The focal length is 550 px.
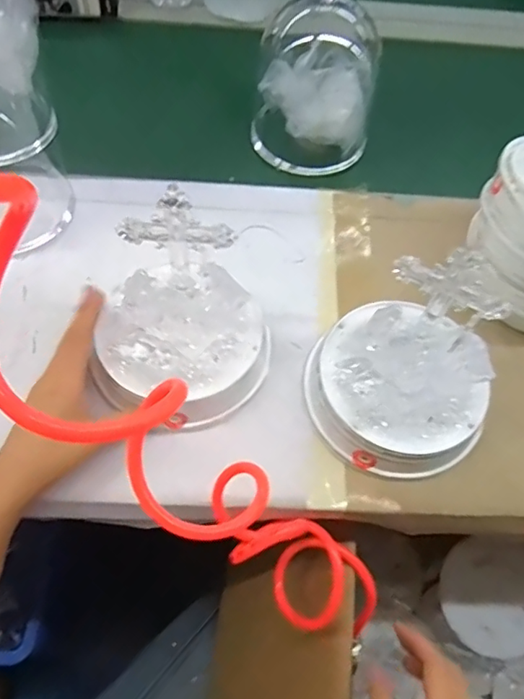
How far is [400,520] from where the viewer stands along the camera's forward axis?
42.6 centimetres

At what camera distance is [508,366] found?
0.498 meters

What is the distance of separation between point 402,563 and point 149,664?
0.353 meters

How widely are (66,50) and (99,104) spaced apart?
0.264 ft

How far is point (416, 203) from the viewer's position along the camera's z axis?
1.898ft

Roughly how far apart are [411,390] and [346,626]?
0.200 meters

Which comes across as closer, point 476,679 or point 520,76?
point 476,679

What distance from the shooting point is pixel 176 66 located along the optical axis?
733 millimetres

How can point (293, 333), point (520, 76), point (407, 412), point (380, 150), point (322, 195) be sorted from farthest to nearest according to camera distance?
point (380, 150) > point (520, 76) > point (322, 195) > point (293, 333) > point (407, 412)

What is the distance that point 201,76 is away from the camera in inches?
28.73

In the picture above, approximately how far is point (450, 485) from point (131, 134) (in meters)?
0.589

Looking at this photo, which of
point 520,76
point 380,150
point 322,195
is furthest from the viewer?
point 380,150

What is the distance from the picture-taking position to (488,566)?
0.634 m

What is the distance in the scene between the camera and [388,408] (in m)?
0.422

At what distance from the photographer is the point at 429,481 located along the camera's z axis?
1.437 ft

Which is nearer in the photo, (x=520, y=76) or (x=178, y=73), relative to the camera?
(x=178, y=73)

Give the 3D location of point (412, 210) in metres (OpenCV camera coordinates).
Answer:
(0.159, -0.147, 0.576)

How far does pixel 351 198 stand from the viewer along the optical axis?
0.579 meters

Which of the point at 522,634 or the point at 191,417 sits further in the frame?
the point at 522,634

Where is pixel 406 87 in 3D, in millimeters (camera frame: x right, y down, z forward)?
(241, -437, 906)

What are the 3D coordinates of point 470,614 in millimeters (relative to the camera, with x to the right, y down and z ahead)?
(233, 297, 611)

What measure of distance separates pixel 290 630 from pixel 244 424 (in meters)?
0.180

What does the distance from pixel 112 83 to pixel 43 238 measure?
0.313 m
